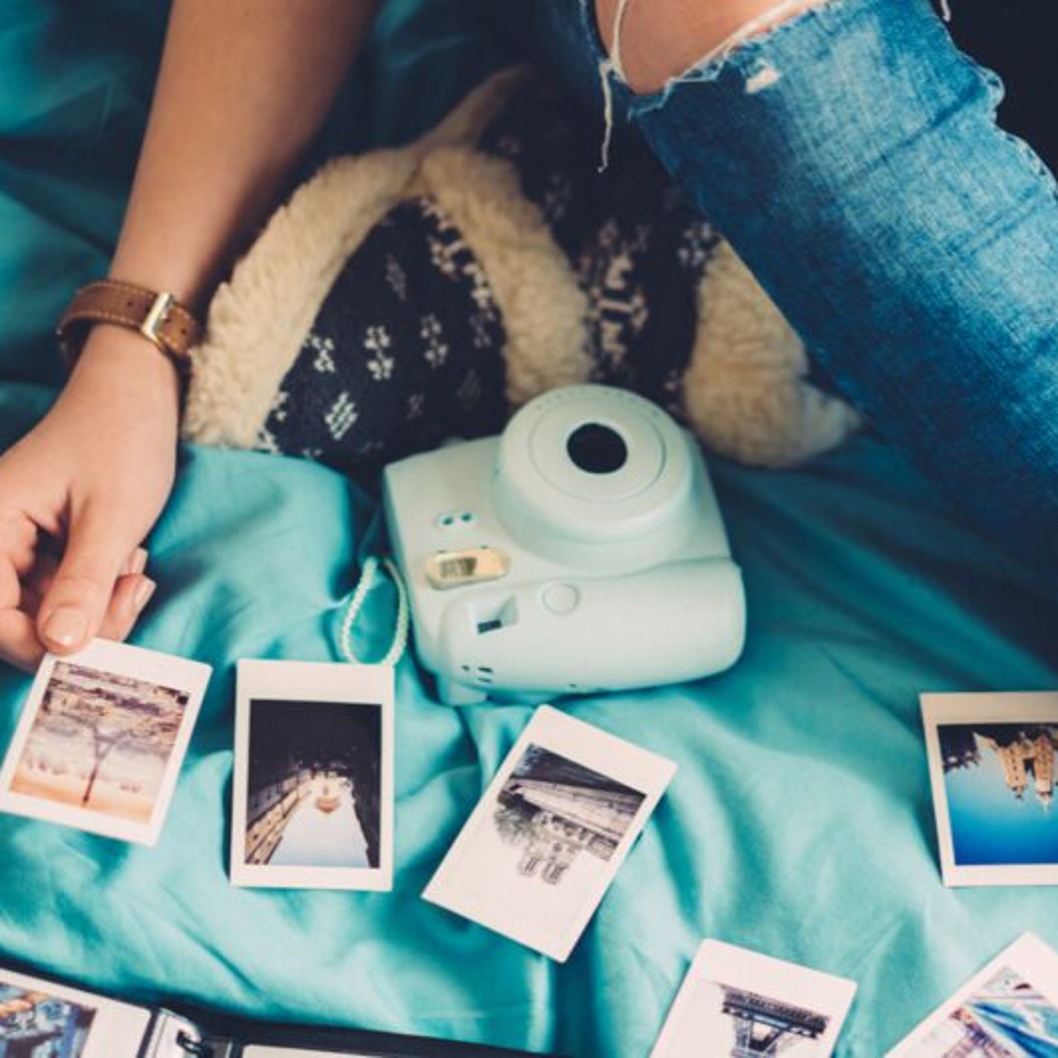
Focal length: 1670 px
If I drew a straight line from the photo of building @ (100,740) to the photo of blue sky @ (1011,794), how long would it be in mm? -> 304
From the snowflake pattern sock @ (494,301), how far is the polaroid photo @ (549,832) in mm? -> 218
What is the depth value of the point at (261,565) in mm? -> 589
